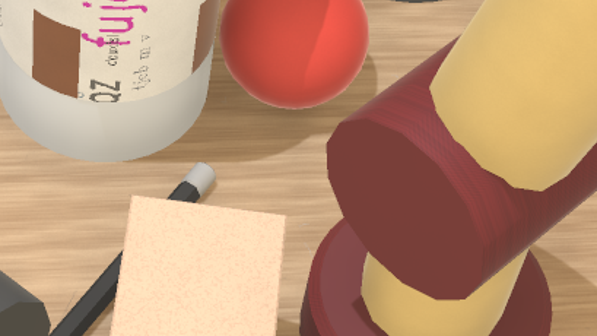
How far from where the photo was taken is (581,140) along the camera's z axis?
589 millimetres

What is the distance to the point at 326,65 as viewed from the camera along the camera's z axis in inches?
30.29

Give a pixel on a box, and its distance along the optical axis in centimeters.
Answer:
[193,329], 65.8 centimeters

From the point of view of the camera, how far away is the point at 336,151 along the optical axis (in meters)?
0.641

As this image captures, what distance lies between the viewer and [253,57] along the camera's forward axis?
0.770 metres
